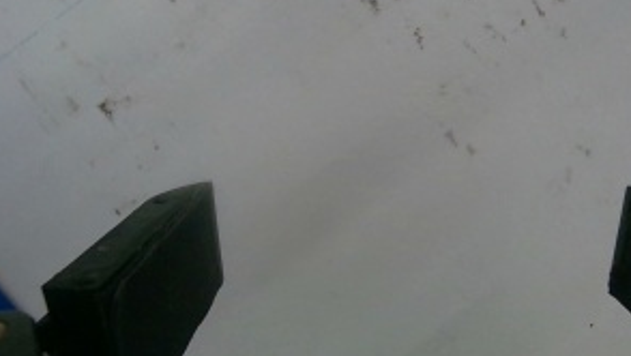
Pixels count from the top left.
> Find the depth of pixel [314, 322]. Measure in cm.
20.5 cm
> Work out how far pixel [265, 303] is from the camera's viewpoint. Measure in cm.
20.5 cm
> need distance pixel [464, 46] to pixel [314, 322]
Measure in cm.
13.6 cm
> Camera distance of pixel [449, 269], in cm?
20.0 cm
